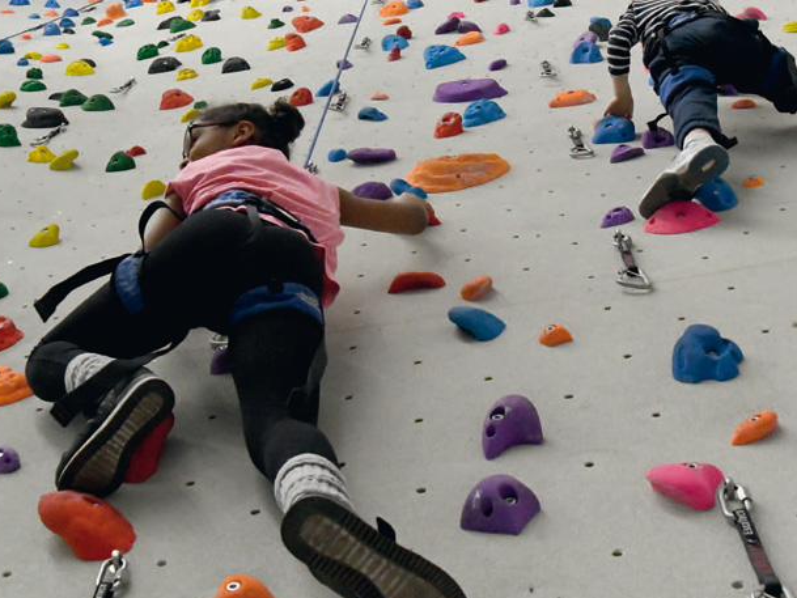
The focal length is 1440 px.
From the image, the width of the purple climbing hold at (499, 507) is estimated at 0.10 m.
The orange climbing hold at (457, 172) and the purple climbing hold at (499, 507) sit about 1.34 m from each other.
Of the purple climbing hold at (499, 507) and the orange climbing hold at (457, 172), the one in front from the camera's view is the purple climbing hold.
